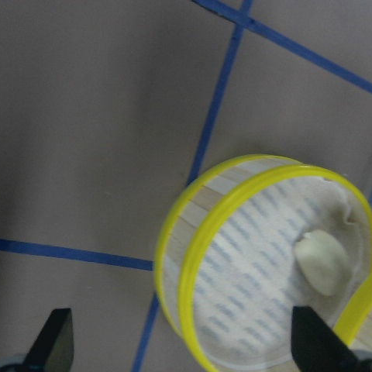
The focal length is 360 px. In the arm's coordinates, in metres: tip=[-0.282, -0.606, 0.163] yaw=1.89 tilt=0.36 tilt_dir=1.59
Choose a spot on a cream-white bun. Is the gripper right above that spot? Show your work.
Cream-white bun: pixel (320, 264)
Going straight down, the gripper lands at: (101, 216)
Gap right in the image ≈ 0.182 m
Gap up in the image ≈ -0.051 m
Image right, in the arm's axes = (cos(yaw), sin(yaw)) = (cos(1.89), sin(1.89)) = (-0.314, 0.949)
Image up, in the arm's axes = (-sin(yaw), cos(yaw)) = (-0.949, -0.314)
Move = gap right · image right + gap up · image up = 0.182 · (-0.314, 0.949) + (-0.051) · (-0.949, -0.314) = (-0.009, 0.189) m
Goal = tip + move = (-0.282, -0.606) + (-0.009, 0.189) = (-0.291, -0.417) m
Distance to move = √((-0.009)² + 0.189²) = 0.189 m
Lined up (within 0.02 m)? 0.189 ≥ 0.02, so no
